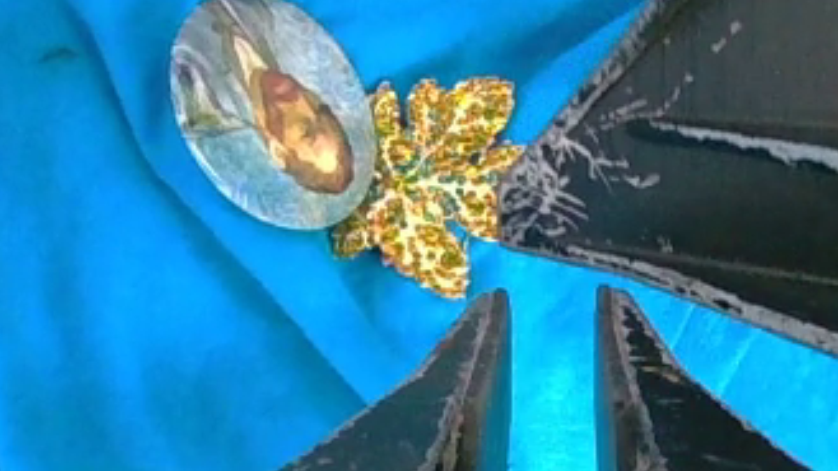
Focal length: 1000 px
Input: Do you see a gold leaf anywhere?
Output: yes
